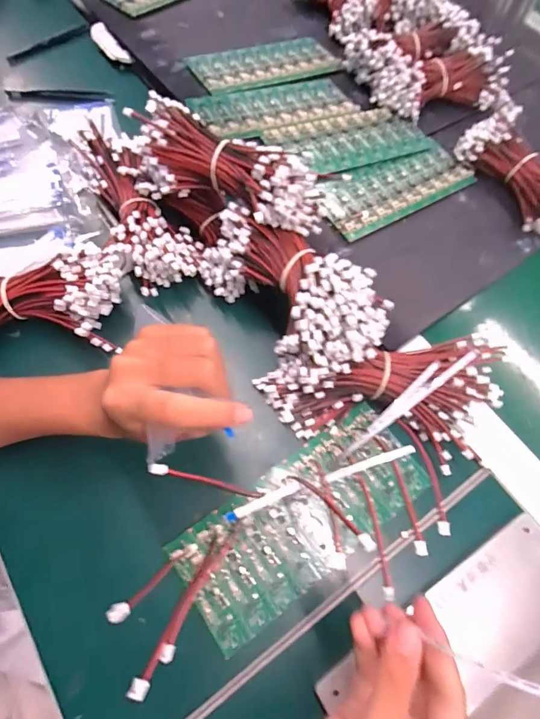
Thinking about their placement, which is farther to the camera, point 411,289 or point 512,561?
point 411,289

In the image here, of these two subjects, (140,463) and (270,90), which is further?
(270,90)

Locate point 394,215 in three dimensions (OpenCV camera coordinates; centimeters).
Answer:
(13.2, -15.2, 42.3)

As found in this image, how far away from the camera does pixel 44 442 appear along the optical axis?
1.036ft

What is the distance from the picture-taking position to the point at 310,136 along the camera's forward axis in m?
0.447

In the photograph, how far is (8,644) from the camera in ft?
0.997

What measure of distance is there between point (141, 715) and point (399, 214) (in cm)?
47.5

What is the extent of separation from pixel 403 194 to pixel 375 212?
47 millimetres

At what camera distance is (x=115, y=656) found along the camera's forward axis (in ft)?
0.909

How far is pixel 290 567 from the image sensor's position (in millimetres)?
293

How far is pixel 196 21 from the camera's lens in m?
0.544

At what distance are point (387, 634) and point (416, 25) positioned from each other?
0.667m

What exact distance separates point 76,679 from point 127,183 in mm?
401

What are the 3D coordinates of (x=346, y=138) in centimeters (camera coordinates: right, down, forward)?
(8.8, -25.5, 46.0)

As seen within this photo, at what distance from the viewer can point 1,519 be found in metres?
0.293

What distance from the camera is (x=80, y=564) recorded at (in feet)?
0.981

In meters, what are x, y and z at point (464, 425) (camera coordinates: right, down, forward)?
(0.160, 0.054, 0.326)

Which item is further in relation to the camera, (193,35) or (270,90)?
(193,35)

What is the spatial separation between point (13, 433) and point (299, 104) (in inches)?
18.07

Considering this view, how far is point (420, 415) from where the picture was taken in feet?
1.050

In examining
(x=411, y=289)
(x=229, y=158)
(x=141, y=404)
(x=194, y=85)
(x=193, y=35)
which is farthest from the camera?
(x=193, y=35)

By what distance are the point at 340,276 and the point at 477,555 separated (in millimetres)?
229

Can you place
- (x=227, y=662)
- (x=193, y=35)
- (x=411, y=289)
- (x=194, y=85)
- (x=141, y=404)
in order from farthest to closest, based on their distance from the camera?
(x=193, y=35)
(x=194, y=85)
(x=411, y=289)
(x=227, y=662)
(x=141, y=404)
